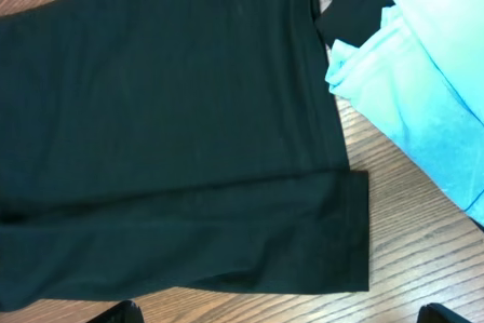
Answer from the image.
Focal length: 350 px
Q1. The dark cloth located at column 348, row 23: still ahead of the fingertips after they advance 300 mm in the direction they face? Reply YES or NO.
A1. NO

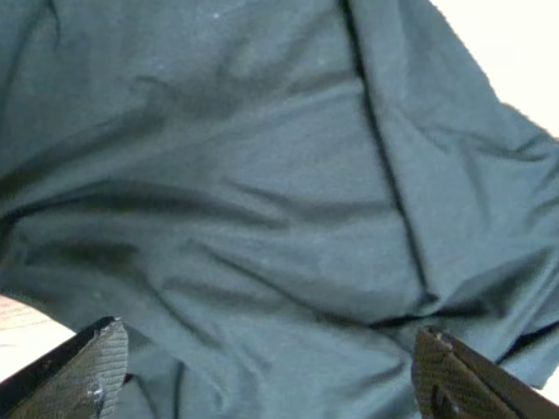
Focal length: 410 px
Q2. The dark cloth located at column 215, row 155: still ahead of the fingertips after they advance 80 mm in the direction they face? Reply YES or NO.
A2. YES

